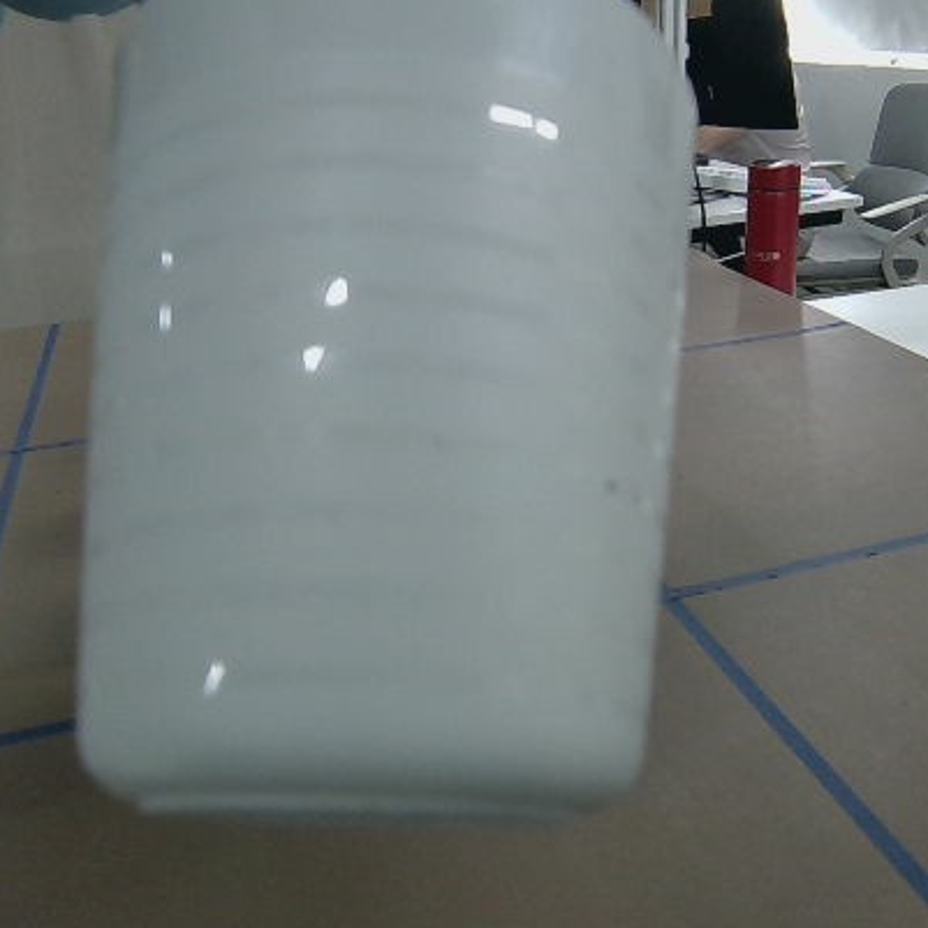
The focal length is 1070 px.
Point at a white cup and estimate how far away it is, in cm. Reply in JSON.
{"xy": [394, 276], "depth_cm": 11.4}
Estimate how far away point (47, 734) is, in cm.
54.1
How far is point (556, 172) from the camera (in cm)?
12.4
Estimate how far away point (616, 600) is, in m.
0.118
